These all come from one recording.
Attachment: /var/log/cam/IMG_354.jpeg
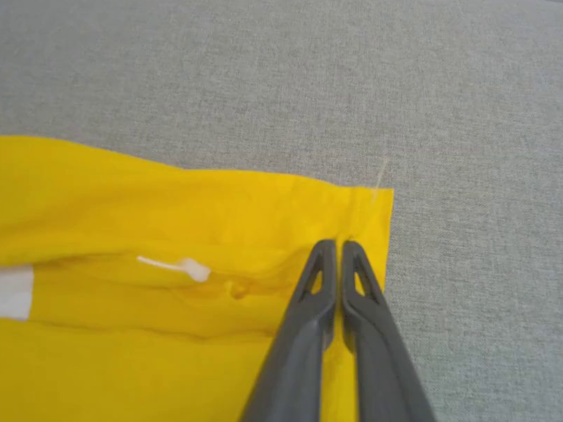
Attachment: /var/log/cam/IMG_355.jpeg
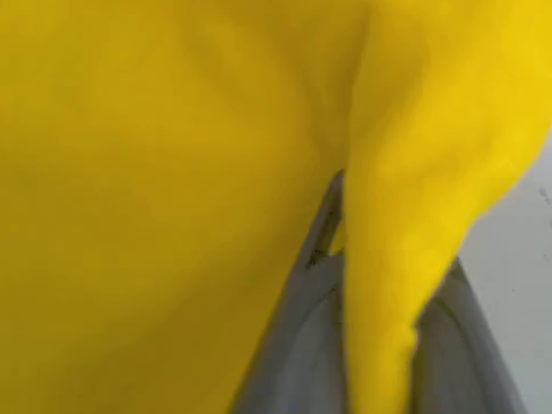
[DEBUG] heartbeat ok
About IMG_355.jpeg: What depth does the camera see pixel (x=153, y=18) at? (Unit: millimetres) The depth of pixel (x=153, y=18) is 139 mm.
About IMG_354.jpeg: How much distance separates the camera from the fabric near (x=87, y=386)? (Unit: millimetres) The distance between the lens and the fabric near (x=87, y=386) is 130 mm.
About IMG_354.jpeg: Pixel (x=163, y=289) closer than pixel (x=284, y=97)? yep
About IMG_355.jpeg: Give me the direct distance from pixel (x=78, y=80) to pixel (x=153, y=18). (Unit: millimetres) The straight-line distance between pixel (x=78, y=80) and pixel (x=153, y=18) is 24 mm.
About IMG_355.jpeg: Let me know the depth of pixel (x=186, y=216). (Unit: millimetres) Pixel (x=186, y=216) lies at roughly 135 mm from the camera.
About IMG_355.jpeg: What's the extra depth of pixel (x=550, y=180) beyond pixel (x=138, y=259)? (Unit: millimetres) Subtracting the depth of pixel (x=138, y=259) from that of pixel (x=550, y=180) gives 905 mm.
